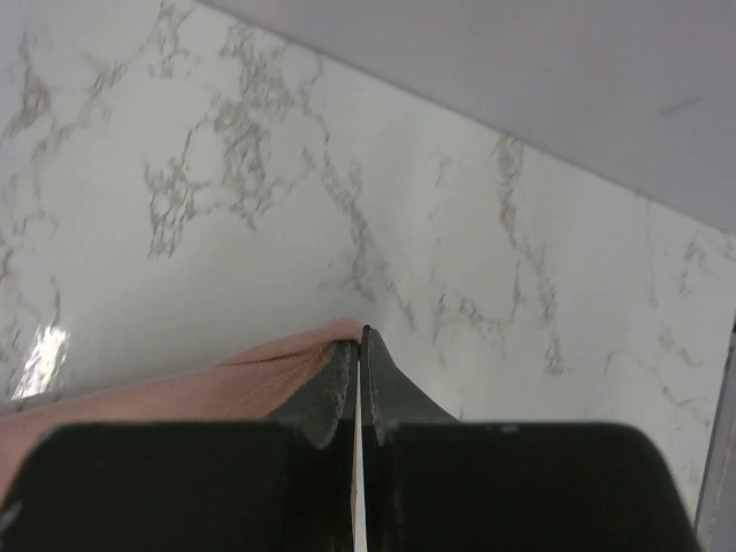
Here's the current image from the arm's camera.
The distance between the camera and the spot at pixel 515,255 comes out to 0.275 m.
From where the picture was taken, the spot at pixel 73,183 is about 0.223 m away.
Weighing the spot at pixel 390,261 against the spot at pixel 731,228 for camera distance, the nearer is the spot at pixel 390,261.
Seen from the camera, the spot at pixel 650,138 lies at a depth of 0.240 m.
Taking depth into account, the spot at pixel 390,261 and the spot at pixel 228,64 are 0.140 m apart.
